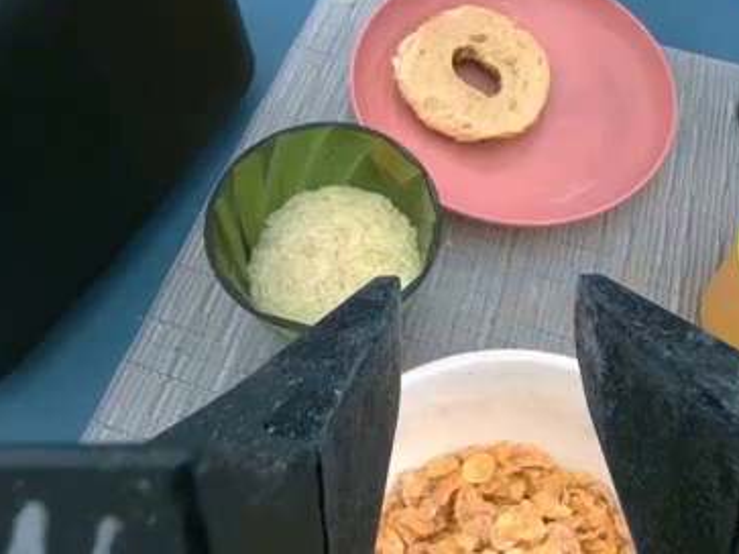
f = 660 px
After the gripper moves 50 cm in its pointing direction, are the fingertips short of the point level with the bread? Answer yes or no. Answer: No.
Which way — right or left — should the gripper move to back off from the pink plate at (546,178)? Answer: Left.
Would driving the gripper straight ahead miss the bread by a margin greater than 2 cm? Answer yes or no. Answer: No.
The bread won't move. To reach it, does the pink plate at (546,178) go up or down in the image? Answer: Up.
